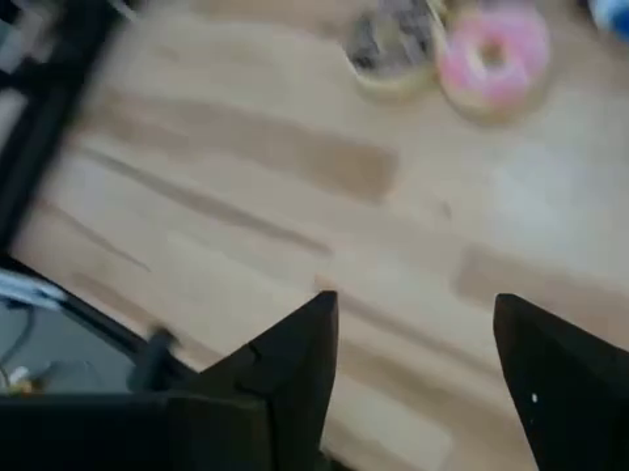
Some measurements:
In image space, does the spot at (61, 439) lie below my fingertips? Yes.
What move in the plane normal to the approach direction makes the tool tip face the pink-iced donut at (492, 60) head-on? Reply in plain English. Just 7.4 cm to the right and 6.8 cm up.
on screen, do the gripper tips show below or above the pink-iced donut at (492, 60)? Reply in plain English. The gripper tips appear below the pink-iced donut at (492, 60) in the picture.
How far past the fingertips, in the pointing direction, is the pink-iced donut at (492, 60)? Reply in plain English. Approx. 25.0 cm.
